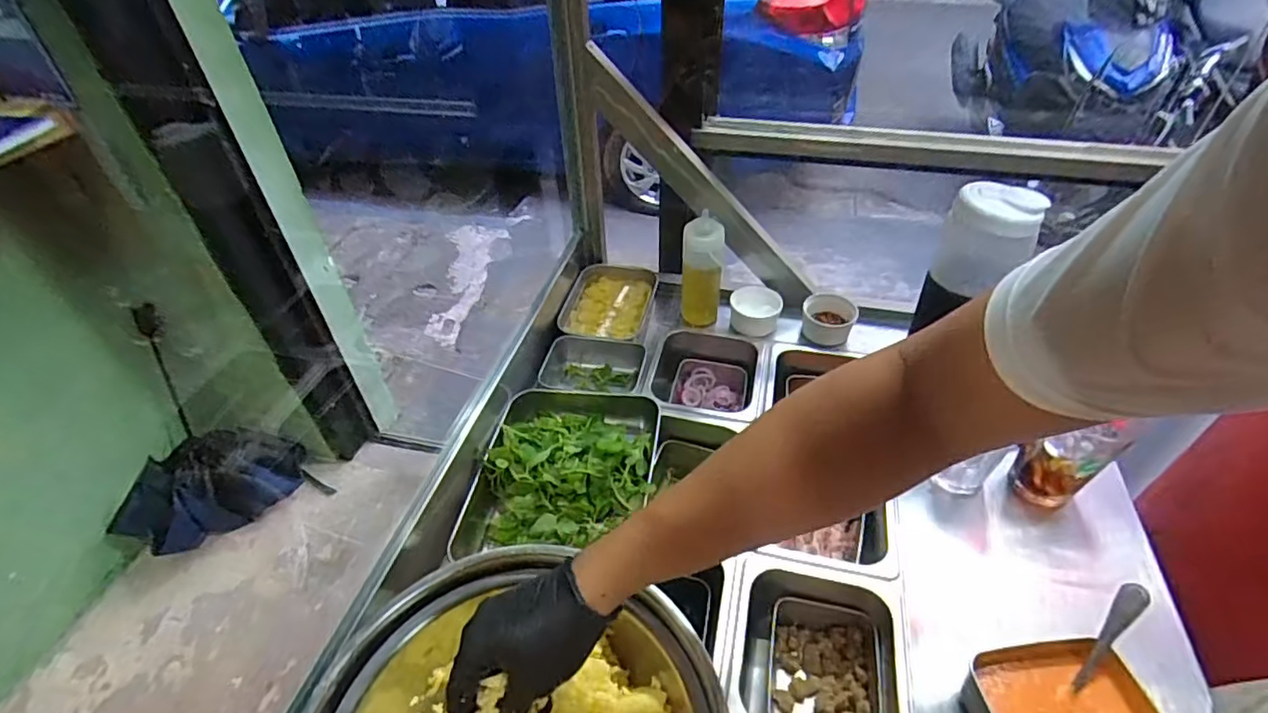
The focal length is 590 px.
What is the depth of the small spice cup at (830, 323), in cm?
88.9
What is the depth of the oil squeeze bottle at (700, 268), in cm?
87.7
